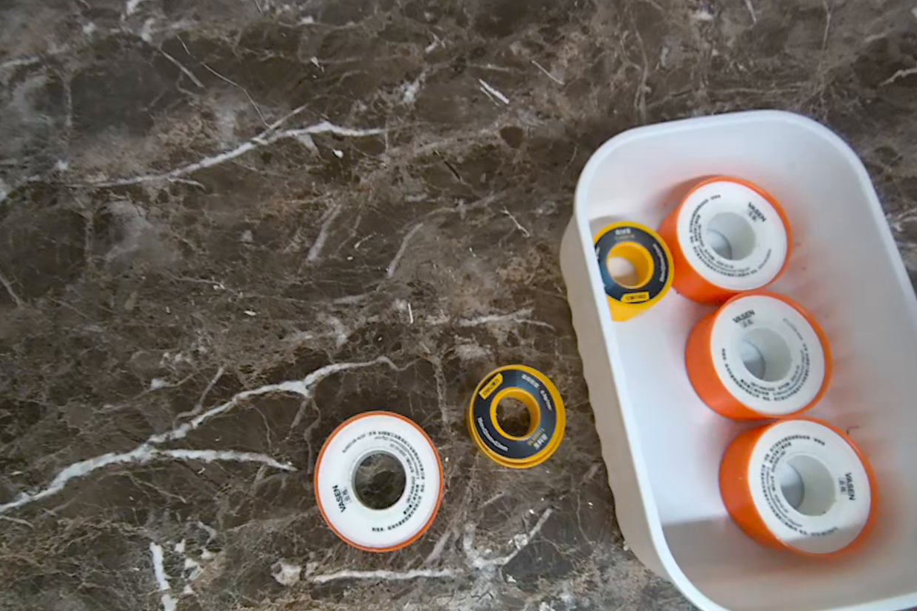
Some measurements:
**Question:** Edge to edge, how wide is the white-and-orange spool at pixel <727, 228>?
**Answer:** 7.7 centimetres

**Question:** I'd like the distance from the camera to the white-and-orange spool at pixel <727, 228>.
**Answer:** 31.3 centimetres

